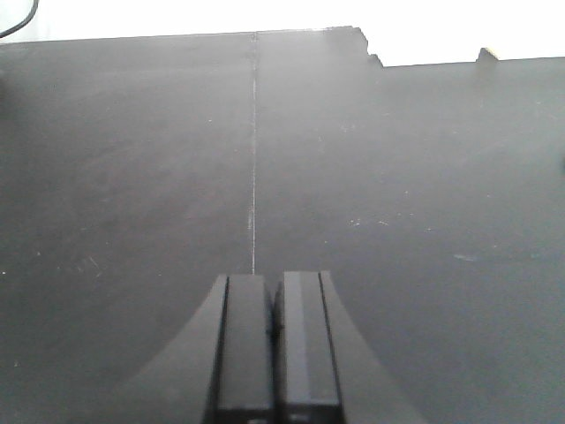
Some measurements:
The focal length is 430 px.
Checking: how far is the spot at (475, 69) from my camera right now?
Answer: Its depth is about 22.6 inches.
Tell me how far into the scene the spot at (119, 376) sits, measured from the camera.
Answer: 9.8 inches from the camera.
Tell me how far into the scene the spot at (498, 138) sits, measured from the camera.
Answer: That's 17.1 inches.
What is the Euclidean distance between the spot at (259, 408) and the spot at (380, 193)?
Answer: Roughly 12.5 inches in a straight line.
